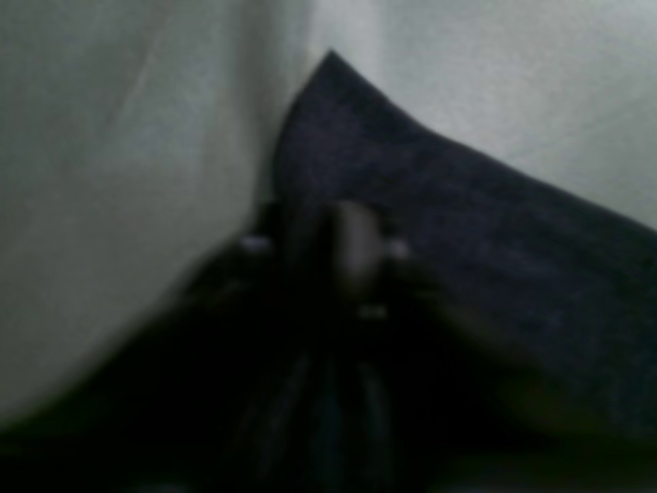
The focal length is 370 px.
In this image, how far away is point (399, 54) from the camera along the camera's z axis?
0.478 feet

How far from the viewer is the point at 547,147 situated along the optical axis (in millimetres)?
142

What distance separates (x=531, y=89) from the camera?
148mm

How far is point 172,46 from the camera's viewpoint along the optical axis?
0.14 metres

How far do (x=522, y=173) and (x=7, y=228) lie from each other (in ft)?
0.58

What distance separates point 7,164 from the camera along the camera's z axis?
11.9cm

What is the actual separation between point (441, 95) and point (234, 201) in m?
0.09

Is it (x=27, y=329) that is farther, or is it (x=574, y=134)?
(x=574, y=134)

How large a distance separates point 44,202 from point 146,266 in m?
0.04

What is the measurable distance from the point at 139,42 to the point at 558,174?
0.16 m

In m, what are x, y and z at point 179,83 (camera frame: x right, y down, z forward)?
(-0.054, -0.059, 0.133)

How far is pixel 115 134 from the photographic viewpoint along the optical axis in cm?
12.6

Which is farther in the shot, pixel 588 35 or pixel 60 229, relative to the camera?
pixel 588 35

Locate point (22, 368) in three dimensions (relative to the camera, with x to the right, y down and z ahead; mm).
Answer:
(-91, 36, 105)

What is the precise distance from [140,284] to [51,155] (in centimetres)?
5.6

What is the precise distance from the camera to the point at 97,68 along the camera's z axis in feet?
0.43

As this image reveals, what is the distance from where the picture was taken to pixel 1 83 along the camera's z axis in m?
0.13

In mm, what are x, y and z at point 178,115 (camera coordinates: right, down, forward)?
(-53, -47, 130)

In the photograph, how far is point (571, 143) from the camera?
0.471ft

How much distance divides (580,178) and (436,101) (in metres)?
0.06
